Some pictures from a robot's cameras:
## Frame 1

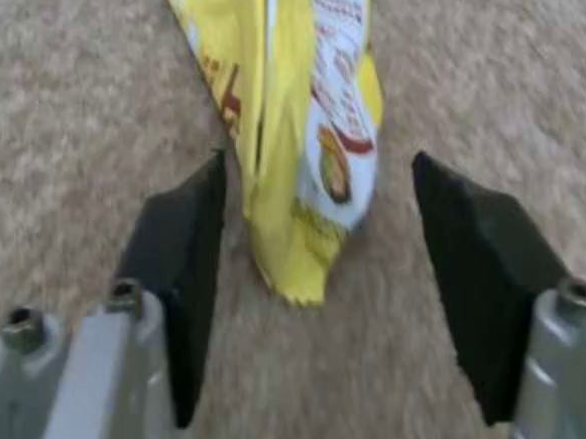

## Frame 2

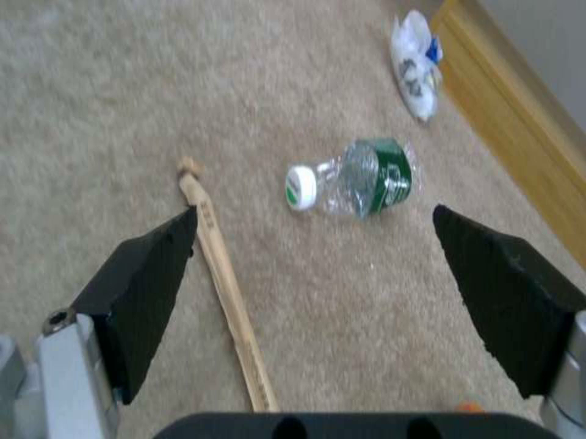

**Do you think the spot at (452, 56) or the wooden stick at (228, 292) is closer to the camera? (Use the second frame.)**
wooden stick at (228, 292)

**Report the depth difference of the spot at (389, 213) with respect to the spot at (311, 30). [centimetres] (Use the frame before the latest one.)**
2.4

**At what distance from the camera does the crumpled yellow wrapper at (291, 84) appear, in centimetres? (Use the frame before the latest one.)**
12.0

